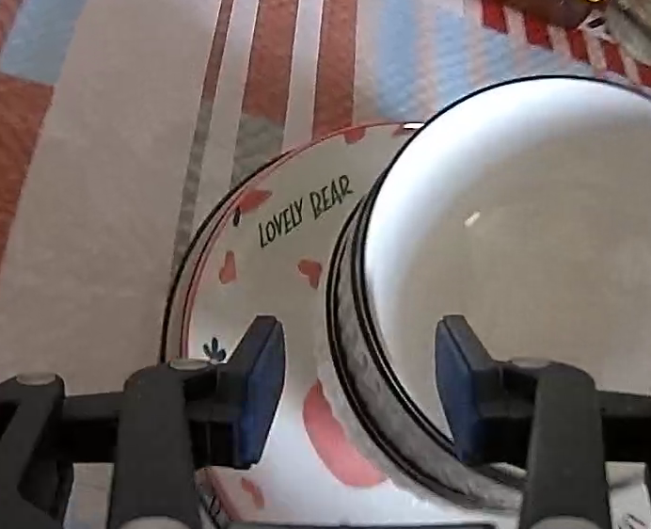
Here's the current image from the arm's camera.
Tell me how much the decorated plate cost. Can't tell from the photo
how far apart the surface at [129, 343] and the surface at [146, 103] 10.6cm.
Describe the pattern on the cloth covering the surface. Red, white, grey and blue stripes and blocks
Where along the depth axis is the surface at [566, 149], counting from the camera? 17.9cm.
How long would a straight line from the surface at [87, 480] to the top bowl at [564, 238] be? 17.4cm.
Out of the surface at [129, 343] and the top bowl at [564, 238], which is closer in? The top bowl at [564, 238].
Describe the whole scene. A stack of white dishes with dark rims sits on a patterned cloth, with a decorated plate underneath showing pink hearts and lettering. Two dark gripper fingers with blue inner pads reach in from the bottom of the view. Part of some other objects can be seen in the top right corner.
